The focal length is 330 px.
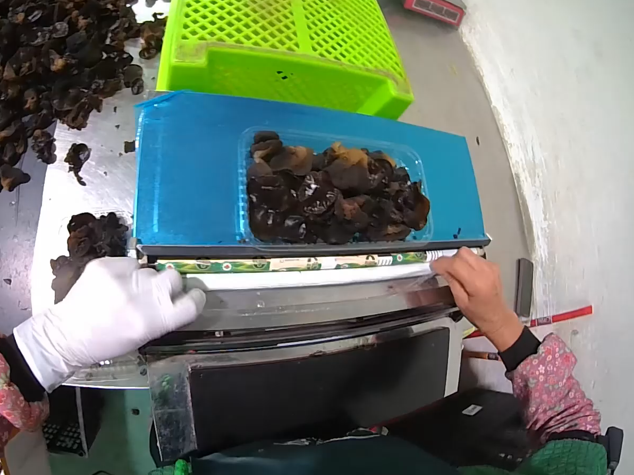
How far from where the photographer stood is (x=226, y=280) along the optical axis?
0.305 meters

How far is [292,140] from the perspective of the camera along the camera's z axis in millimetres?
339

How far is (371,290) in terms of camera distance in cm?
39.5

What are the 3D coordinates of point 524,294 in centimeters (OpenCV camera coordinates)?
(59.8, 17.0, 79.0)

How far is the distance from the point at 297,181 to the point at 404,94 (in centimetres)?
27.0

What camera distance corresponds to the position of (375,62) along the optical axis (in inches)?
18.08

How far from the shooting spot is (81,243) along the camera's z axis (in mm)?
351

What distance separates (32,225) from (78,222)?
0.086 metres

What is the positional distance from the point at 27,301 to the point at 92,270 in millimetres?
272

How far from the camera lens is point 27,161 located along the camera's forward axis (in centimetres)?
34.7

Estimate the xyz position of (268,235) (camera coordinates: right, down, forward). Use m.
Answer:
(-0.048, -0.002, 0.317)

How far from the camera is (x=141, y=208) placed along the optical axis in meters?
0.281

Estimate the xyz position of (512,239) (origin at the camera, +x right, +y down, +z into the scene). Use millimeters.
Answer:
(575, 14, 833)

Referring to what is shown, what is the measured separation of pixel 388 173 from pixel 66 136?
0.482m

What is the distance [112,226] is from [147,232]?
0.470 ft

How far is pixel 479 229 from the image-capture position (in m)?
0.480

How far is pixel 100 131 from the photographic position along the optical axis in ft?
1.376

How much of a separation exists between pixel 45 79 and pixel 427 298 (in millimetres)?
693
